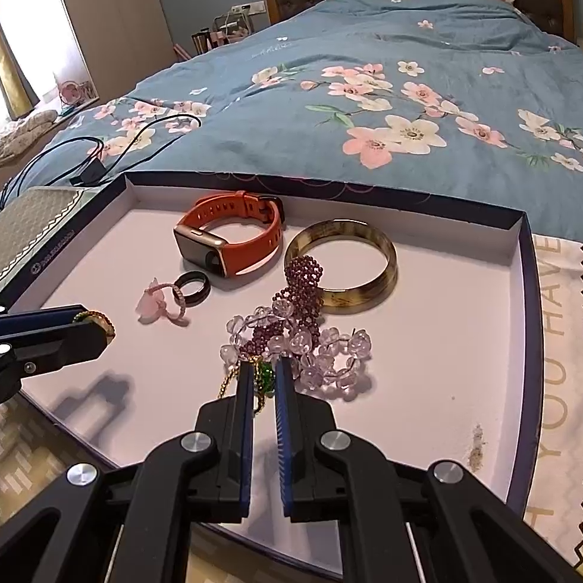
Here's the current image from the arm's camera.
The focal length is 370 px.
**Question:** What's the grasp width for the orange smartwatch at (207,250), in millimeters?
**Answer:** Somewhere near 66 millimeters.

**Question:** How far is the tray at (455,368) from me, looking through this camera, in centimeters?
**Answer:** It's about 14.5 centimeters away.

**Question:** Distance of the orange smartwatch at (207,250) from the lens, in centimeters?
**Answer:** 20.6 centimeters or so.

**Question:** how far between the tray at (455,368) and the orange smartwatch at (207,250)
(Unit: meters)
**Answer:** Roughly 0.144 meters.

